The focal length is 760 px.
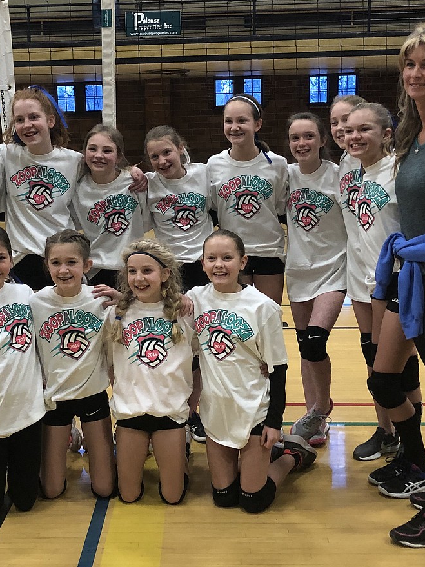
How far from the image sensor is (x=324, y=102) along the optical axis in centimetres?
1389

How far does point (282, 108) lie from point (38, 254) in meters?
11.4

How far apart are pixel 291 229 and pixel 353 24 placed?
32.0ft

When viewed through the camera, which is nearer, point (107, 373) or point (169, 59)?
point (107, 373)

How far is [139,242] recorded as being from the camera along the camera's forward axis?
2.81 m

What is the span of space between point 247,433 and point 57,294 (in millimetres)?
884

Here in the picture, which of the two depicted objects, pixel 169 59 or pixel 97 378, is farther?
pixel 169 59

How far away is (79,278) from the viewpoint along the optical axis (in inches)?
111

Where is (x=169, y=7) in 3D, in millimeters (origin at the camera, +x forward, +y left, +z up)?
(11720, 671, 4228)

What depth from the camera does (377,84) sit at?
13783mm

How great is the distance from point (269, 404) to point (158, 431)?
420 mm

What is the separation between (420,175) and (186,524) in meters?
1.42

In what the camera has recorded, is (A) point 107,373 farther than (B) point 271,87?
No

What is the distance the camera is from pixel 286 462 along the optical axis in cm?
298

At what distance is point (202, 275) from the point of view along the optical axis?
3312 mm

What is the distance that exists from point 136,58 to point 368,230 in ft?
31.2

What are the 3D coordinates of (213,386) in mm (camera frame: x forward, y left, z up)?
(2754, -4, -376)

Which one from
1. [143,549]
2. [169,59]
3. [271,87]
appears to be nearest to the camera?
[143,549]

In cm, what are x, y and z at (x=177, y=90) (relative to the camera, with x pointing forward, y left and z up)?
(1395, 65, 352)

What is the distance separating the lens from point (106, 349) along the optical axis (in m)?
2.88

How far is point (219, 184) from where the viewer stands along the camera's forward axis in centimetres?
329

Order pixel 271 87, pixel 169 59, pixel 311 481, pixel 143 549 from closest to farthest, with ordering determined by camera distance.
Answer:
pixel 143 549
pixel 311 481
pixel 169 59
pixel 271 87

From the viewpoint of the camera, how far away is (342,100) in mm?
3199
